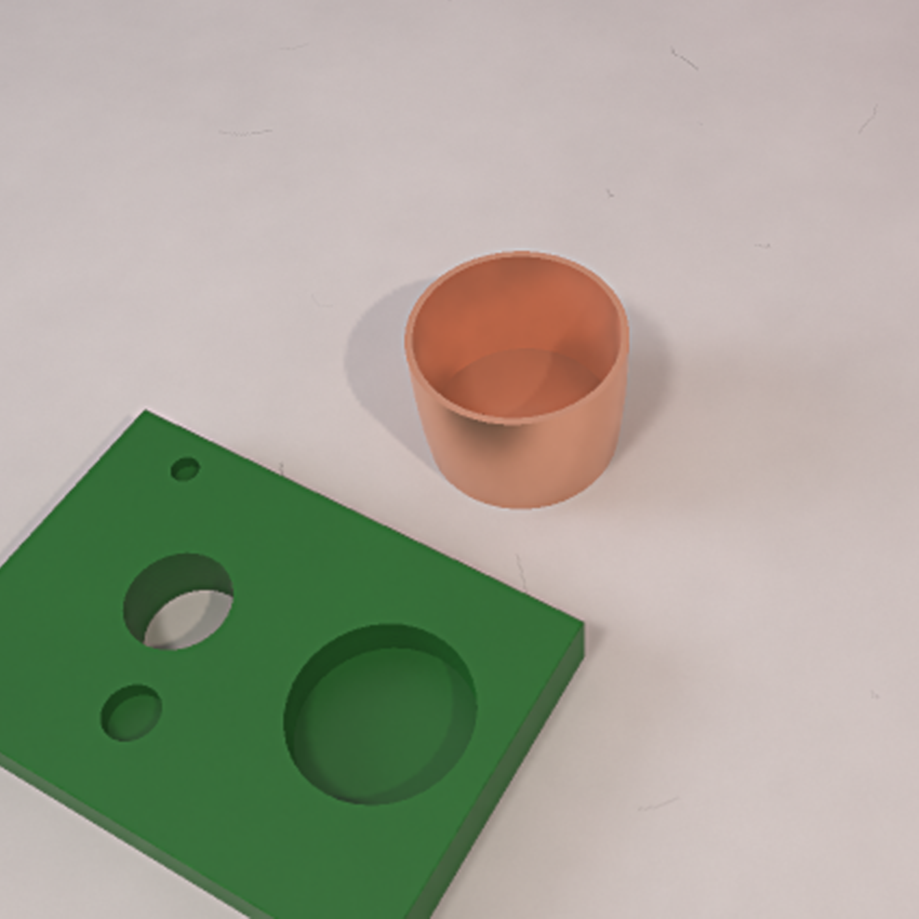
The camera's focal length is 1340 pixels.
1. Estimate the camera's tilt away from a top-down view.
35°
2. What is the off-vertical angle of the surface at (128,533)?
90°
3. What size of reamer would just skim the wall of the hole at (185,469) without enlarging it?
0.3 inches
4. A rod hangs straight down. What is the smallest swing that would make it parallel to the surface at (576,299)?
1°
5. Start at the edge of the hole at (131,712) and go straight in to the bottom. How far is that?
0.3 inches
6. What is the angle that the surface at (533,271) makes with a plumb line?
0°
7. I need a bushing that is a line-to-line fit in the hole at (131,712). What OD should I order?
0.6 inches
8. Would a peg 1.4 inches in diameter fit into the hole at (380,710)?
Yes
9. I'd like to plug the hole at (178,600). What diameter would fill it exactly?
1.2 inches
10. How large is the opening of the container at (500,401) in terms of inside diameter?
2.4 inches
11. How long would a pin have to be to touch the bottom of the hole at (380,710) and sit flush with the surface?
0.6 inches
